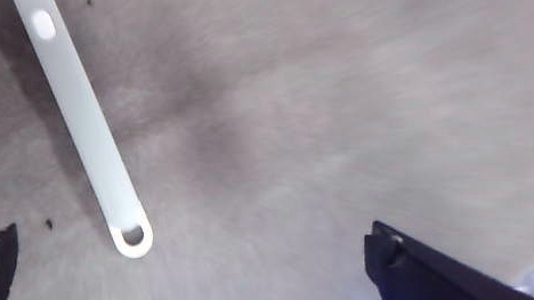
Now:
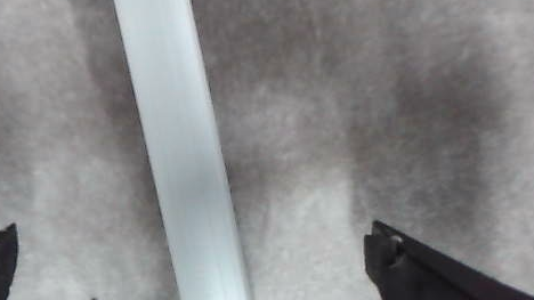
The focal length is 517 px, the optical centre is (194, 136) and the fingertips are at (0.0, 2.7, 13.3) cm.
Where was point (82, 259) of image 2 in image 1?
[37, 198]
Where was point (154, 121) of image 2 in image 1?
[69, 106]
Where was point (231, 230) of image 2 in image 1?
[120, 159]
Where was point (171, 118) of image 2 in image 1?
[78, 104]
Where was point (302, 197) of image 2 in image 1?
[153, 139]
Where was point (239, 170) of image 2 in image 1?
[117, 132]
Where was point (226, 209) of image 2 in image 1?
[114, 148]
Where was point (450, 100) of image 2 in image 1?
[214, 80]
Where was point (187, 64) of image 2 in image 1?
[80, 76]
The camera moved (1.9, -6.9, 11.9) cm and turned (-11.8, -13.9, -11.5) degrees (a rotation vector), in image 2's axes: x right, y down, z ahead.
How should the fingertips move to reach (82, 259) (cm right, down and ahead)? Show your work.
Match in image 1: (37, 198)
Lens distortion: small
Without the rotation = (37, 198) rotated by (11.8, 13.9, 11.5) degrees = (168, 72)
Parallax in y = 72 - 259 = -187 px
Pixels from centre = 72 - 136 = -64 px
Depth = (focal length × move down - pixels from centre × move ahead) / parallax = (517 × (-6.9) - (-64) × 11.9) / (-187) = (-3567.3 - (-761.6)) / (-187) = -2805.7 / (-187) = 15.0 cm
Right of the camera = (x - centre x) × depth / focal length = (82 - 194) × 15.0 / 517 = -3.2 cm
Down from the camera = (y - centre y) × depth / focal length = (259 - 136) × 15.0 / 517 = 3.6 cm
From the fingertips = (right, down, depth) - fingertips = (-3.2, 3.6, 15.0) - (0.0, 2.7, 13.3) = (-3.2, 0.9, 1.7) cm
If I closed now, would that point be between the fingertips? maybe
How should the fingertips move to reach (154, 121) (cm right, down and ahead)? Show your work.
Match in image 1: (69, 106)
Lens distortion: small
Without the rotation = (69, 106) rotated by (11.8, 13.9, 11.5) degrees = (214, -14)
Parallax in y = -14 - 121 = -135 px
Pixels from centre = -14 - 136 = -150 px
Depth = (focal length × move down - pixels from centre × move ahead) / parallax = (517 × (-6.9) - (-150) × 11.9) / (-135) = (-3567.3 - (-1785)) / (-135) = -1782.3 / (-135) = 13.2 cm
Right of the camera = (x - centre x) × depth / focal length = (154 - 194) × 13.2 / 517 = -1.0 cm
Down from the camera = (y - centre y) × depth / focal length = (121 - 136) × 13.2 / 517 = -0.4 cm
From the fingertips = (right, down, depth) - fingertips = (-1.0, -0.4, 13.2) - (0.0, 2.7, 13.3) = (-1.0, -3.1, -0.1) cm
If I closed now, would that point be between the fingertips? no
